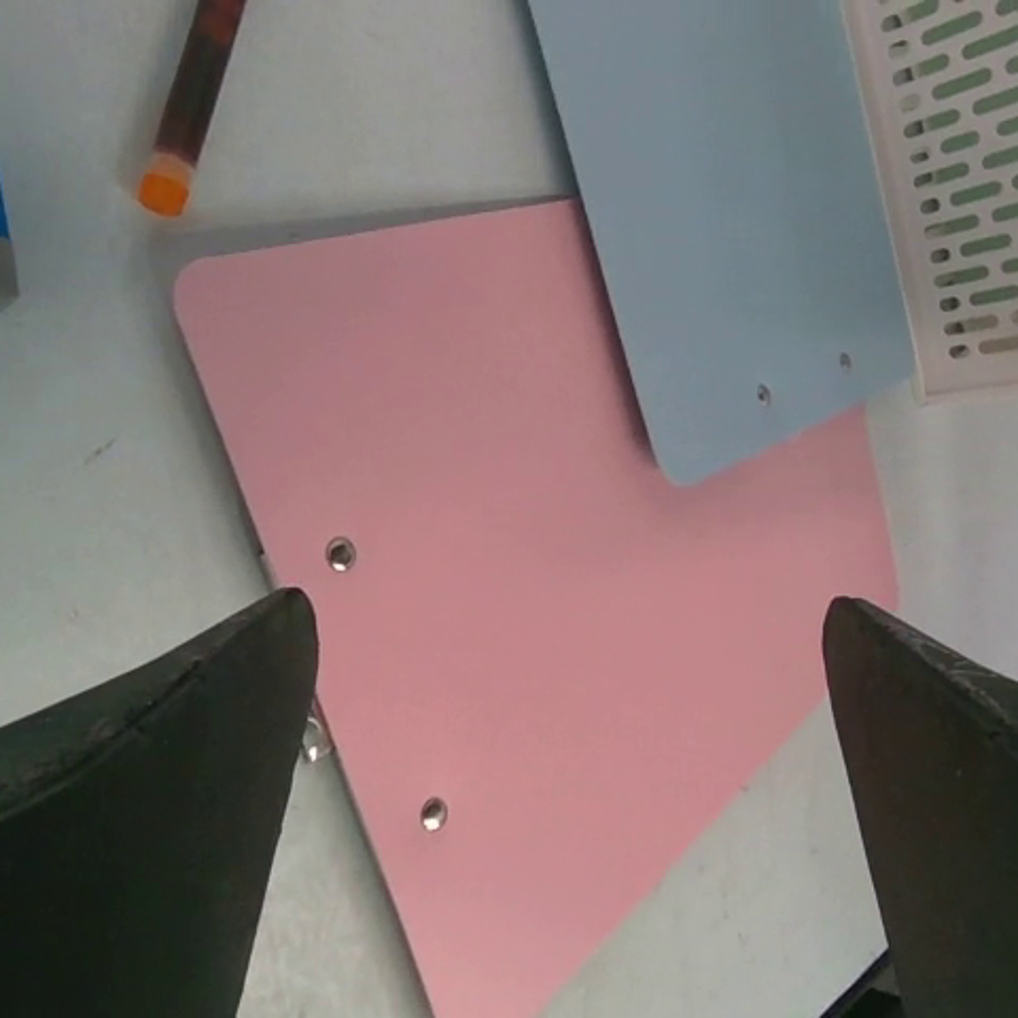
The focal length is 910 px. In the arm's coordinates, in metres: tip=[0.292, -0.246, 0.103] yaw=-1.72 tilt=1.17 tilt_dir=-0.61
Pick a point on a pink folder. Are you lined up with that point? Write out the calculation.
Pink folder: at (571, 609)
Where the gripper would land if it went straight down: (270, 613)
Gap right in the picture ≈ 0.099 m
Gap up in the picture ≈ 0.000 m
Picture right, in the arm's axes = (cos(yaw), sin(yaw)) = (cos(-1.72), sin(-1.72)) = (-0.149, -0.989)
Picture up, in the arm's axes = (-sin(yaw), cos(yaw)) = (0.989, -0.149)
Move = gap right × picture right + gap up × picture up = 0.099 × (-0.149, -0.989) + 0.000 × (0.989, -0.149) = (-0.015, -0.098) m
Target = tip + move = (0.292, -0.246) + (-0.015, -0.098) = (0.277, -0.344) m
Distance to move = √((-0.015)² + (-0.098)²) = 0.099 m
Lined up (within 0.02 m)? 0.099 ≥ 0.02, so no
